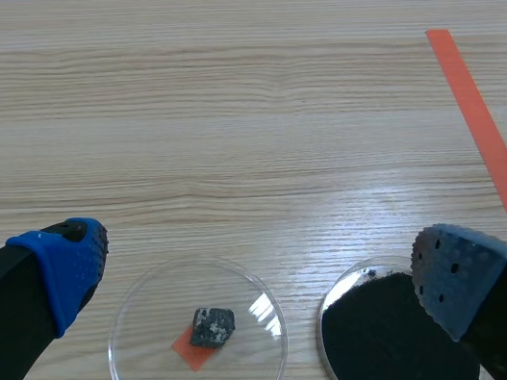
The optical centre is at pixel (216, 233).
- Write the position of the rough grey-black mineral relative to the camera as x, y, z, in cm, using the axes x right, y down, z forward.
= (-0.2, 4.3, 18.3)
